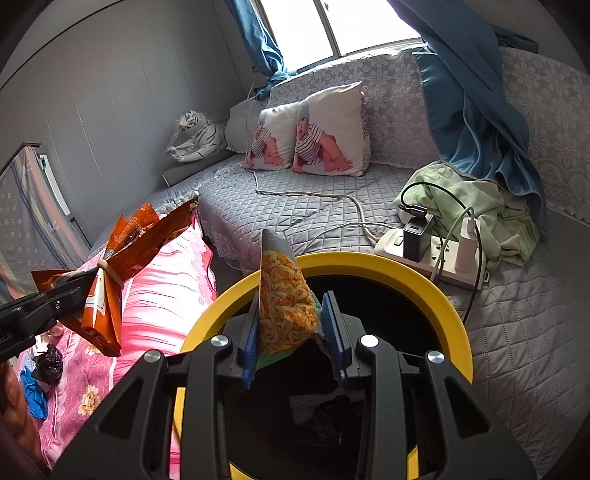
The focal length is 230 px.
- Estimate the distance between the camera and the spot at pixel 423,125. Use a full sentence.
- From the viewpoint of this photo, the spot at pixel 423,125 is 601 millimetres away.
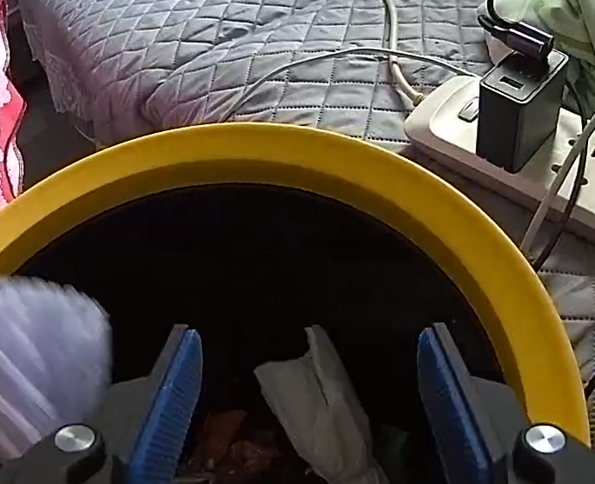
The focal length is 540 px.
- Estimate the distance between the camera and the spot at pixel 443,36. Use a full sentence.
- From the viewpoint of this photo, the spot at pixel 443,36 is 442 millimetres away.
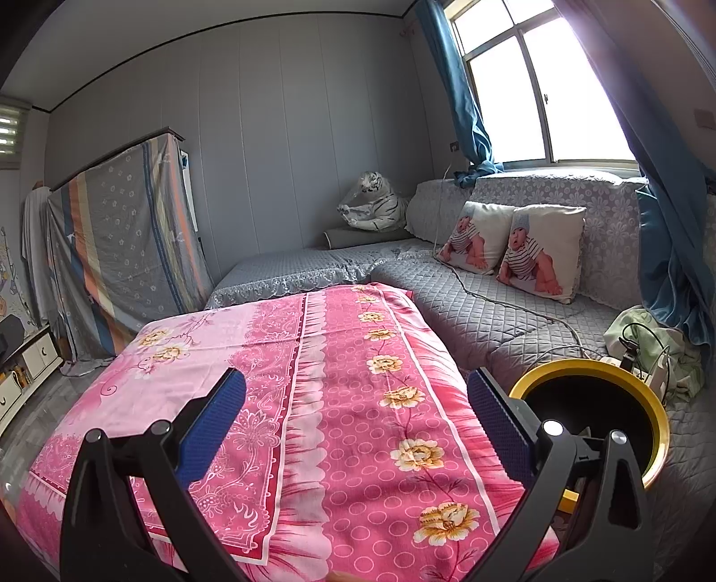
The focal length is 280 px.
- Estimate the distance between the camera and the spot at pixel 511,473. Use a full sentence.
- From the viewpoint of this photo, the spot at pixel 511,473 is 60 millimetres away.
